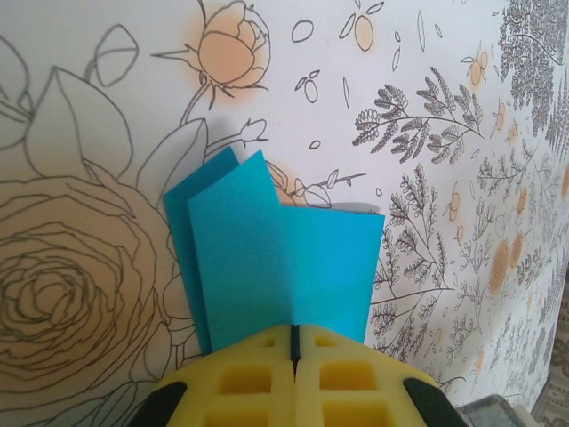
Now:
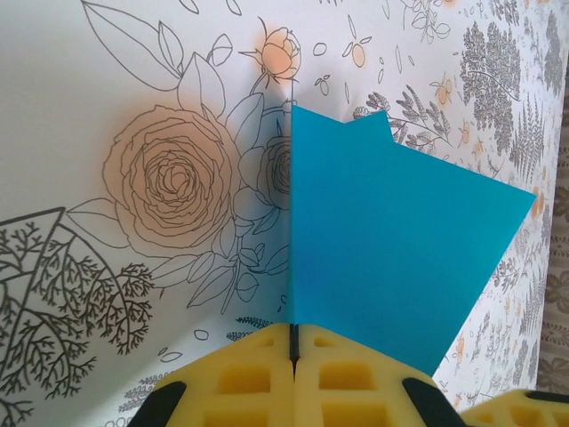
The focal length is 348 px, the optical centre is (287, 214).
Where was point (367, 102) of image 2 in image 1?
[376, 101]
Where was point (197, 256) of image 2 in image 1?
[108, 396]
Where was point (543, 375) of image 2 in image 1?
[557, 354]
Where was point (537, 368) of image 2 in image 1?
[552, 349]
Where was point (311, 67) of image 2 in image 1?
[289, 61]
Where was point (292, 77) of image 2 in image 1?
[257, 84]
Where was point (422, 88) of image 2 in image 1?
[451, 68]
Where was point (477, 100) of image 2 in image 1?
[516, 73]
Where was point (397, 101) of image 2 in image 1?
[418, 92]
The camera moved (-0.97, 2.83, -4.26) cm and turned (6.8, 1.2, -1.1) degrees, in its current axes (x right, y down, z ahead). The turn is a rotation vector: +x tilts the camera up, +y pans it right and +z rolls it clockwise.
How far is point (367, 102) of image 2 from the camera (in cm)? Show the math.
Match in image 1: (376, 101)
Lens distortion: small
Without the rotation = (376, 101) rotated by (-6.8, -1.2, 1.1) degrees = (367, 147)
Parallax in y = 147 − 102 = 45 px
Pixels from centre = 147 − 214 = -67 px
Depth = (focal length × move down − pixels from centre × move ahead) / parallax = (348 × 2.83 − (-67) × (-4.26)) / 45 = (984.84 − 285.42) / 45 = 699.42 / 45 = 15.5 cm
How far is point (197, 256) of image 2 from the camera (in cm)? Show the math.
Match in image 1: (108, 396)
Lens distortion: small
Without the rotation = (108, 396) rotated by (-6.8, -1.2, 1.1) degrees = (81, 451)
Parallax in y = 451 − 256 = 195 px
Pixels from centre = 451 − 214 = 237 px
Depth = (focal length × move down − pixels from centre × move ahead) / parallax = (348 × 2.83 − 237 × (-4.26)) / 195 = (984.84 − (-1009.62)) / 195 = 1994.46 / 195 = 10.2 cm
